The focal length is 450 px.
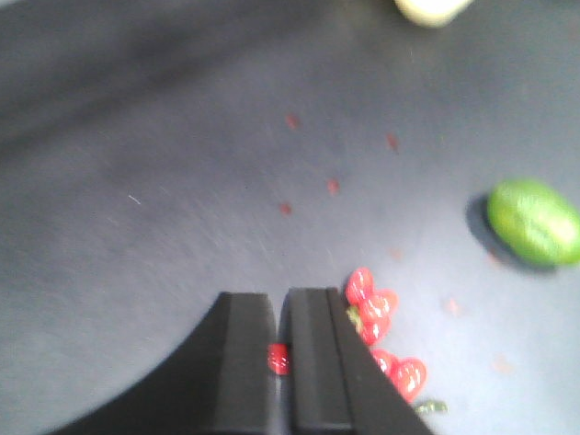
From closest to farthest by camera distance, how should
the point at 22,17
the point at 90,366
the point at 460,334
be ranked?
1. the point at 90,366
2. the point at 460,334
3. the point at 22,17

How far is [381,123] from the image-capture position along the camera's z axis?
1.386ft

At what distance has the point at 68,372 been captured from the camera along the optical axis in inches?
13.04

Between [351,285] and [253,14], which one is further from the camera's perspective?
[253,14]

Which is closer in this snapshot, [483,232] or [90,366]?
[90,366]

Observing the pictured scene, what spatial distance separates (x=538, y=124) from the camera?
1.412ft

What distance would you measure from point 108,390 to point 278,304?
0.449ft

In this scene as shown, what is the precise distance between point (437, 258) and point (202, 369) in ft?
1.077

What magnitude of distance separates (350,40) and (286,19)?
7.0cm

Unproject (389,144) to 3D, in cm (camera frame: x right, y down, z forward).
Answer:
(9.1, -6.7, 41.4)

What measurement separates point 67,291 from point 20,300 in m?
0.035

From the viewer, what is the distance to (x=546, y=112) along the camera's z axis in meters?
0.436

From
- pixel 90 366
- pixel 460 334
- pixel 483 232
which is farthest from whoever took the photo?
pixel 483 232

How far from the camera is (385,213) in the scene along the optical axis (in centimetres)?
39.0

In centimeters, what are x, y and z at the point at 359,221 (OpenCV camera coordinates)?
(5.9, 0.3, 38.6)

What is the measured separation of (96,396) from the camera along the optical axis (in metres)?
0.327

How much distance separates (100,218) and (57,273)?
5.4cm

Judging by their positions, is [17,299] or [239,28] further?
[239,28]

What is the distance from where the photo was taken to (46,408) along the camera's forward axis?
0.322 metres

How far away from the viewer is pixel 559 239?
1.121ft

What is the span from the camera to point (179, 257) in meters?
0.366

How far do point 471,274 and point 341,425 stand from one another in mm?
334

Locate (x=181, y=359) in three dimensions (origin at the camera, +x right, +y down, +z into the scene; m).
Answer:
(-0.019, 0.025, 0.082)
